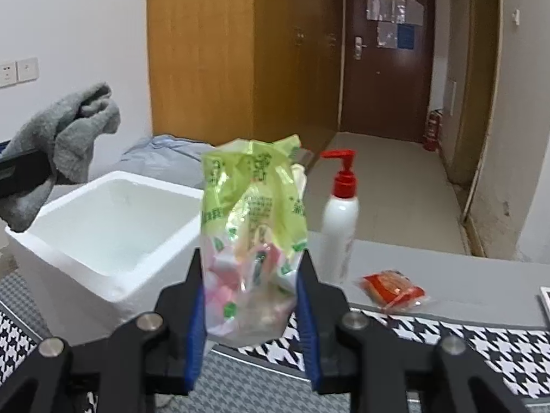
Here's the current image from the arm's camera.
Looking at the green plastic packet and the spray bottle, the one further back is the spray bottle.
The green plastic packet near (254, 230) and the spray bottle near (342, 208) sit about 270 millimeters from each other.
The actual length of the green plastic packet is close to 72 millimeters.
